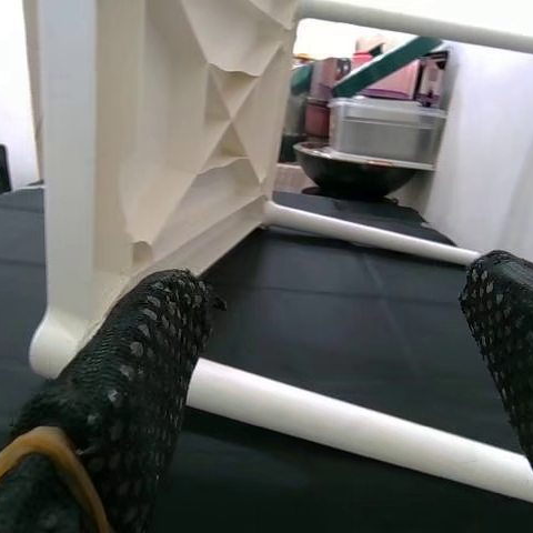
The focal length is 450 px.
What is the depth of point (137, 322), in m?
0.072
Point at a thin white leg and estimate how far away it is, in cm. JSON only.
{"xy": [279, 215], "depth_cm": 78.3}
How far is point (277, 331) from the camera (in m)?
0.463
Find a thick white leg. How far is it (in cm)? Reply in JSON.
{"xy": [224, 391], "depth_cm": 29.9}
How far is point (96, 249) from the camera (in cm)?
30.3
